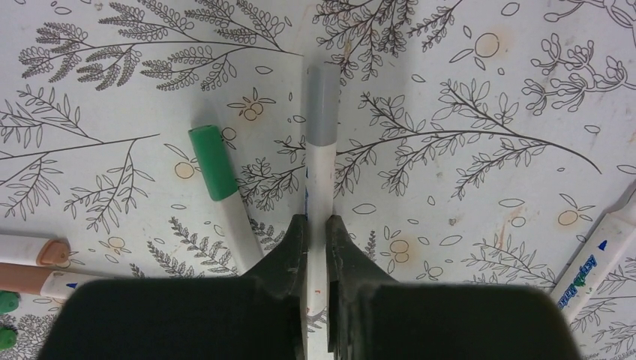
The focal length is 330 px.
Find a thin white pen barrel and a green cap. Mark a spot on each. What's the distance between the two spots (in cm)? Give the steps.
Thin white pen barrel: pixel (241, 241), depth ~ 15.1 cm
Green cap: pixel (206, 139), depth ~ 13.2 cm
Gap across the image ~ 4.6 cm
Depth gap = 15.1 - 13.2 = 1.9 cm
Straight-line distance = sqrt(gap across the image**2 + depth gap**2) = sqrt(4.6**2 + 1.9**2) = 5.0 cm
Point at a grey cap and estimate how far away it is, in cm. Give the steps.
Position in the image: (323, 74)
Edges: (321, 145), (324, 64)
Apparent size = sqrt((324 - 321)**2 + (145 - 64)**2) = 81 px
Physical size ~ 3.1 cm
Depth = focal length * physical size / apparent size = 330 * 3.1 / 81 = 12.6 cm
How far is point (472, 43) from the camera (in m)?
0.123
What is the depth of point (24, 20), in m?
0.123
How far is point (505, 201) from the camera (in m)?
0.147
